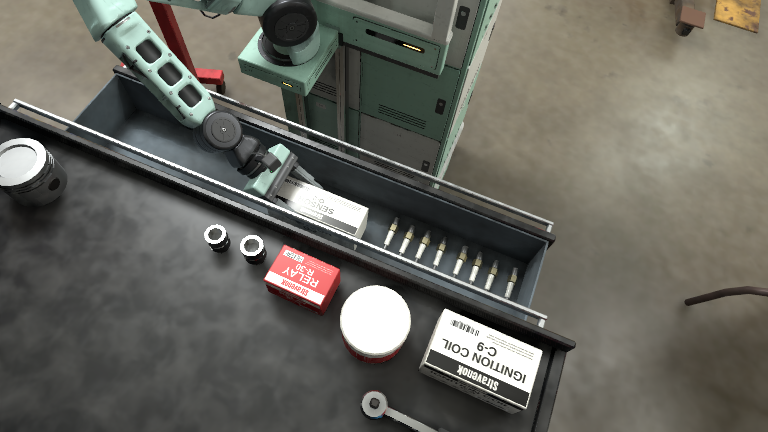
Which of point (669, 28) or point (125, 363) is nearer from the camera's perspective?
point (125, 363)

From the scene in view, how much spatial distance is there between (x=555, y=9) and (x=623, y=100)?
0.609 metres

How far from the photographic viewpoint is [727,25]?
8.355 ft

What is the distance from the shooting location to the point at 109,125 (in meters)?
1.152

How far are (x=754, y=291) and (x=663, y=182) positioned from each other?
62.2 cm

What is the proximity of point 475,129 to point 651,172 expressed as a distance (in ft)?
2.469

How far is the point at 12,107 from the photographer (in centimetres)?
89.7

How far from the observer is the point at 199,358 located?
27.33 inches

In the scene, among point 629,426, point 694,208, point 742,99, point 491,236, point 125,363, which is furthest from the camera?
point 742,99

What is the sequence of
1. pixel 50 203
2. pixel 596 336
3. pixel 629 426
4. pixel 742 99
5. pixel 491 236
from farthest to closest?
pixel 742 99 > pixel 596 336 > pixel 629 426 > pixel 491 236 > pixel 50 203

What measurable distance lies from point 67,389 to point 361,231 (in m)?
0.573

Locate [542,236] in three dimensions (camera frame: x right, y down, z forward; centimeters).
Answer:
(31.2, 4.0, 99.1)

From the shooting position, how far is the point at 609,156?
2.130 metres

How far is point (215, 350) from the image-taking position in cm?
70.0

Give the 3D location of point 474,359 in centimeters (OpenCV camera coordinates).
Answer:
(11.8, 18.7, 65.7)

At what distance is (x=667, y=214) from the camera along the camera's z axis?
201.8 centimetres

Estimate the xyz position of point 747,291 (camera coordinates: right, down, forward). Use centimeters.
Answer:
(116.0, 24.1, 160.8)

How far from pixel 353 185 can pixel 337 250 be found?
0.379m

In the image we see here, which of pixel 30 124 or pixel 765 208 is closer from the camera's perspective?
pixel 30 124

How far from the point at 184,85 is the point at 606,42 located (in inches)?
86.87

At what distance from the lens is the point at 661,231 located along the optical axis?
198.1cm

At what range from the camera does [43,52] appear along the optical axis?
2193 mm

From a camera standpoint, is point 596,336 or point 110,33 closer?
point 110,33
